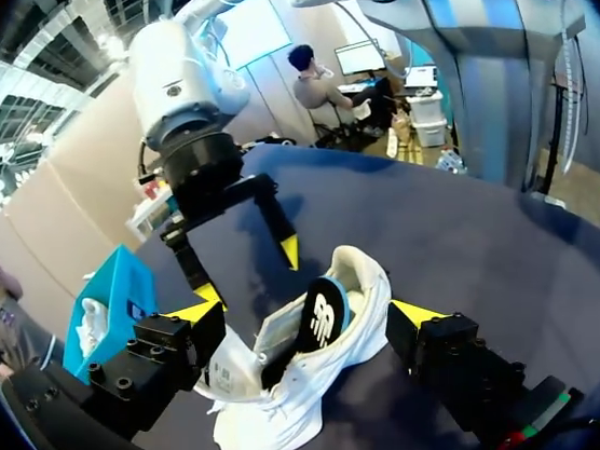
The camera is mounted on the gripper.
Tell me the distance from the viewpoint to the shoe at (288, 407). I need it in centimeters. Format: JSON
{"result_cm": 15.6}
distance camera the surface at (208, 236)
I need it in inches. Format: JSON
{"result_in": 23.1}
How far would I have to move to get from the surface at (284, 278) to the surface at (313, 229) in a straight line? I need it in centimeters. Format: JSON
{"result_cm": 11.4}
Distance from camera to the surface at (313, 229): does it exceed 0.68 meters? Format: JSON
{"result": false}
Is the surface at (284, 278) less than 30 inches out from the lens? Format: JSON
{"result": true}
